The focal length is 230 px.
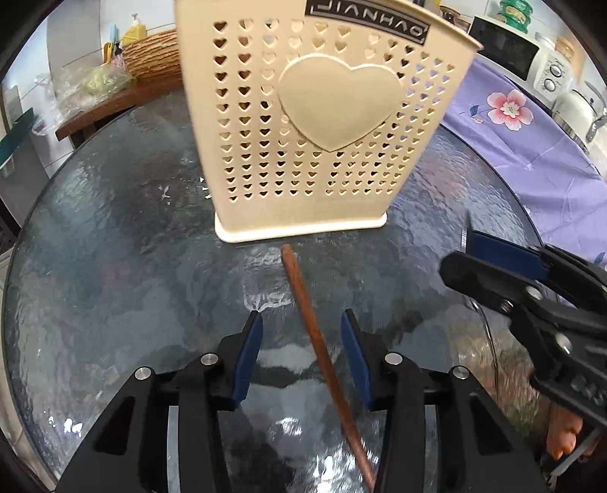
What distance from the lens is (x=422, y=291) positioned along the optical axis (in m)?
0.15

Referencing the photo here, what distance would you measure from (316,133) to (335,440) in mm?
160

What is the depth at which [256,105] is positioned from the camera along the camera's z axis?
79mm

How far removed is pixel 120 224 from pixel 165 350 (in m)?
0.12

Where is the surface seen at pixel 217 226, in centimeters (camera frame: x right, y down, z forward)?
(-6.0, -2.0, 15.6)

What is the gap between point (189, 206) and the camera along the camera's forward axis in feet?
0.56

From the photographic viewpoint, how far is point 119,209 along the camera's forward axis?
16.3 centimetres

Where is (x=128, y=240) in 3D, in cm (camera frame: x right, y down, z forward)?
(-13.9, -1.2, 14.8)

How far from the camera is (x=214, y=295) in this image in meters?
0.14

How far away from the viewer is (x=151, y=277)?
0.445ft

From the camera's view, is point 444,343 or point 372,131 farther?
point 444,343

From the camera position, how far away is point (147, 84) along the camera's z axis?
37.2cm

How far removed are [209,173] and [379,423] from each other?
0.552ft

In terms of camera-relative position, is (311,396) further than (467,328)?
No

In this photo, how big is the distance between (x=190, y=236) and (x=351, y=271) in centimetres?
11.9

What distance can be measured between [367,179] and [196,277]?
4.93 inches

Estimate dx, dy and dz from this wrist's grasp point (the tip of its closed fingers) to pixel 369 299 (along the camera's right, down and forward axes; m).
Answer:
(0.044, -0.006, 0.017)

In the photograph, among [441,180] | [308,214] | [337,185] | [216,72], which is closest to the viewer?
[216,72]

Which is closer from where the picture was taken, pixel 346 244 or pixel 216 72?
pixel 216 72

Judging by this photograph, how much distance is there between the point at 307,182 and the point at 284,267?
0.187 ft

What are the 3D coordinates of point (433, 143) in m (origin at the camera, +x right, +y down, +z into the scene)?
(0.213, -0.181, 0.304)

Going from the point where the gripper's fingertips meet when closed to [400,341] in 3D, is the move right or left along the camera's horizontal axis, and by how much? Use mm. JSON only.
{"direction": "right", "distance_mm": 63}

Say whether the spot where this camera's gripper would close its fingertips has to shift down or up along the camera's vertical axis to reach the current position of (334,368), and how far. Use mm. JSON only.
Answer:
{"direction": "down", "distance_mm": 30}

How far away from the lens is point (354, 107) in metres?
0.09

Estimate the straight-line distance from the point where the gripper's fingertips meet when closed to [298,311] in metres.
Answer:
0.008

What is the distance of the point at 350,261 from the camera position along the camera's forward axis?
16.2 centimetres

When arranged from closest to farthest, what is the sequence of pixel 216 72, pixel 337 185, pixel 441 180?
pixel 216 72, pixel 337 185, pixel 441 180
